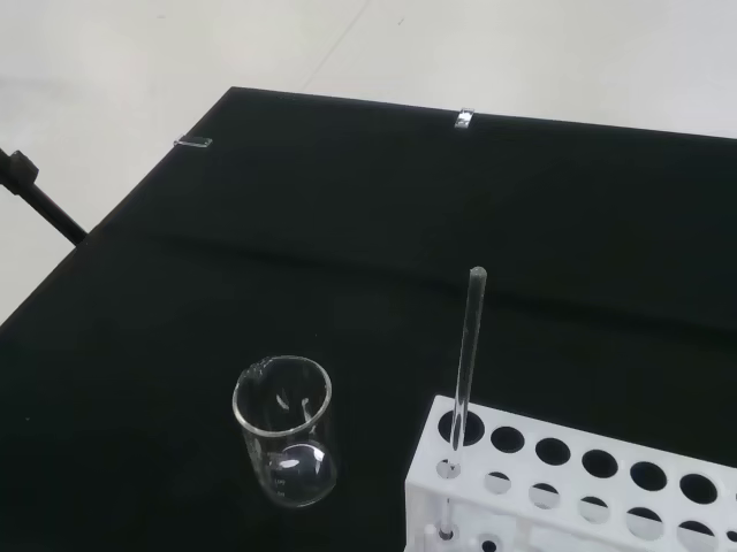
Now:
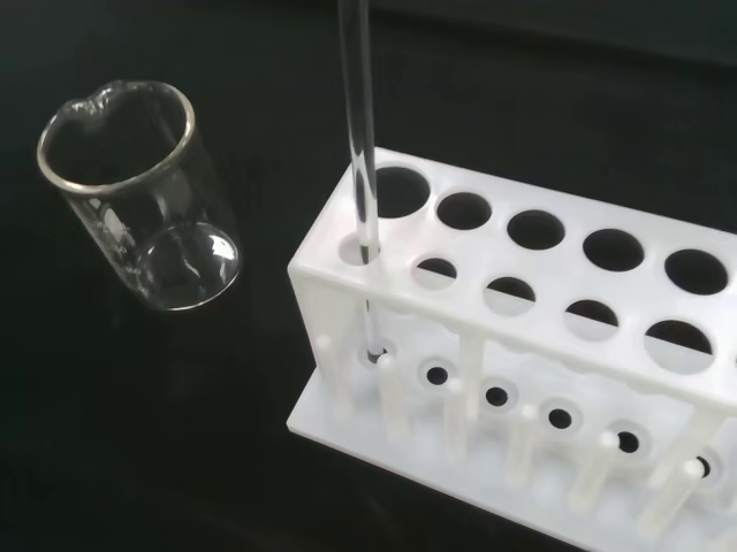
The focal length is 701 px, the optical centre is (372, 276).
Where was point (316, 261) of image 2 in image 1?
[421, 477]
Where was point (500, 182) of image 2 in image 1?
[526, 420]
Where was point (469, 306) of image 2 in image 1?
[522, 503]
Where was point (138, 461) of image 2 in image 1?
out of view
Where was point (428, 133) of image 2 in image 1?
[455, 367]
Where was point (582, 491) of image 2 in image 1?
out of view
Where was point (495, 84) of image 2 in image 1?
[495, 329]
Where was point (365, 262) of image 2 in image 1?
[454, 476]
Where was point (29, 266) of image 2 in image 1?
[184, 478]
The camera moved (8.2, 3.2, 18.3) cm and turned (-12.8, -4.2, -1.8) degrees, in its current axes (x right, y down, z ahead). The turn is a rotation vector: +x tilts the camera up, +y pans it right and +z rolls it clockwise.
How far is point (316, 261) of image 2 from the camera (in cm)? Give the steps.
Match in image 1: (421, 477)
Lens distortion: small
With the camera's turn undone = (421, 477) rotated by (12.8, 4.2, 1.8) degrees = (467, 318)
Shift in x = 467 - 316 = 151 px
Pixels from centre = 467 - 372 = 95 px
Depth = (focal length * move right - pixels from centre * move ahead) / shift = (701 * 8.2 - 95 * 18.3) / 151 = (5748.2 - 1738.5) / 151 = 4009.7 / 151 = 26.6 cm
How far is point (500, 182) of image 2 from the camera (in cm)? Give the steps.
Match in image 1: (526, 420)
Lens distortion: small
With the camera's turn undone = (526, 420) rotated by (12.8, 4.2, 1.8) degrees = (575, 268)
Shift in y = 268 - 182 = 86 px
Pixels from centre = 268 - 276 = -8 px
Depth = (focal length * move down - pixels from centre * move ahead) / shift = (701 * 3.2 - (-8) * 18.3) / 86 = (2243.2 - (-146.4)) / 86 = 2389.6 / 86 = 27.8 cm
